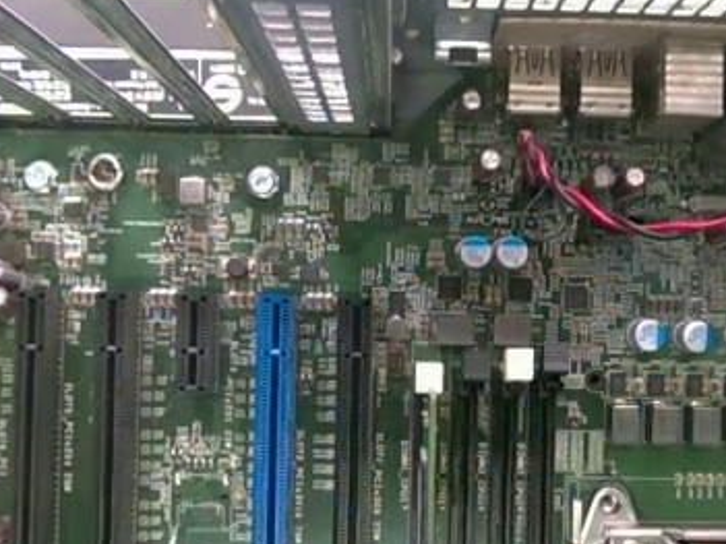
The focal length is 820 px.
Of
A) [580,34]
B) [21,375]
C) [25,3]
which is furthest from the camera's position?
[21,375]

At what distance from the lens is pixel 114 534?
0.212 m

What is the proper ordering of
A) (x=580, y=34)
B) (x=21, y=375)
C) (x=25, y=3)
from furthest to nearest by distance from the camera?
(x=21, y=375) > (x=580, y=34) > (x=25, y=3)

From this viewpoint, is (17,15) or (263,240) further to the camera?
(263,240)

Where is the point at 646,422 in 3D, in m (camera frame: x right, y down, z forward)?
(0.075, 0.040, 0.210)

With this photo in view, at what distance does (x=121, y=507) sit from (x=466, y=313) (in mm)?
103

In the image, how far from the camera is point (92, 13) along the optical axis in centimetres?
13.4

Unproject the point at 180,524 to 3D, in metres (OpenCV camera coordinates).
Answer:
(-0.048, 0.066, 0.216)

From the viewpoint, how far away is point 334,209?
8.58 inches

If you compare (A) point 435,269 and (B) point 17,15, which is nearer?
(B) point 17,15

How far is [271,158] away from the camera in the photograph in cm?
21.9

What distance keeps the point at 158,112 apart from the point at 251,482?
98 millimetres

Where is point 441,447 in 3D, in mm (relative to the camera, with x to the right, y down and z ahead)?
(21, 46, 212)

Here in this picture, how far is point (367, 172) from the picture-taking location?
0.715 ft

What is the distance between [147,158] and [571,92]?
0.369ft

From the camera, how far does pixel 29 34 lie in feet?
0.485

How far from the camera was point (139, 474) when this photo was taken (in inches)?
8.54

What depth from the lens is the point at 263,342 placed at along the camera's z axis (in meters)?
0.208

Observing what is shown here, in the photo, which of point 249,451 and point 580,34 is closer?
point 580,34

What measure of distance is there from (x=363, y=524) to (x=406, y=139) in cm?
10.2

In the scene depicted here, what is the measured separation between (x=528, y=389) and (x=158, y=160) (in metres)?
0.115

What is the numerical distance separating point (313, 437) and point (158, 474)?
42mm

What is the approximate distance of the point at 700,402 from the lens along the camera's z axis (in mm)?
211
